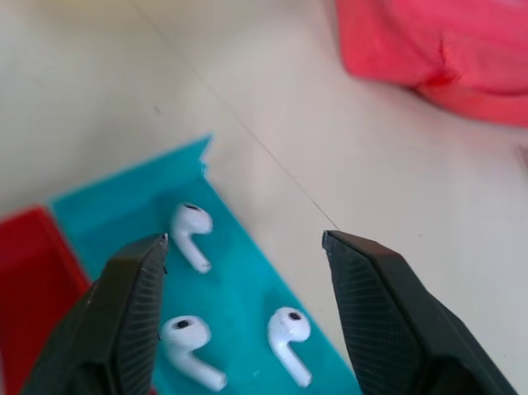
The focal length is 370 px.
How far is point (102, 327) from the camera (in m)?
0.06
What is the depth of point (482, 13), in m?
0.29
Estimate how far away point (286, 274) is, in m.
0.20
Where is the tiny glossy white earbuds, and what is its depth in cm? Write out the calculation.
Pixel: (289, 332)
Edges: (288, 307), (290, 373)
Size in the image = sqrt((290 - 288)^2 + (373 - 307)^2) = 66 px
Real size ≈ 3.0 cm
Depth = focal length * real size / size in the image = 370 * 3.0 / 66 = 16.8 cm
